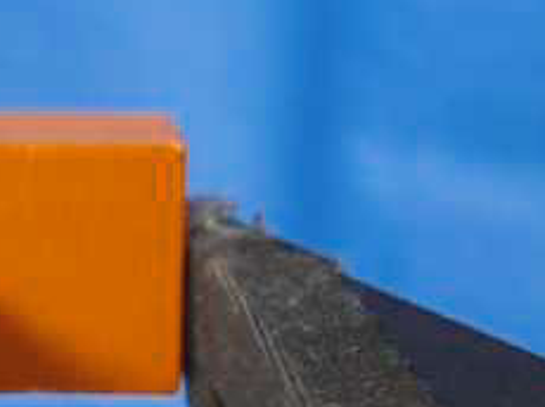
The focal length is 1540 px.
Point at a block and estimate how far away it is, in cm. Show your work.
Position in the image: (55, 252)
Edge pixels: (56, 112), (56, 391)
Span in the image = 391 - 112 = 279 px
True span ≈ 2.8 cm
Distance from the camera = focal length * true span / span in the image = 1540 * 2.8 / 279 = 15.5 cm
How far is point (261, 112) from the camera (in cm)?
38.0
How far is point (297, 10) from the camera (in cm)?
37.9
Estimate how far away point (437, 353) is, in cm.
10.6
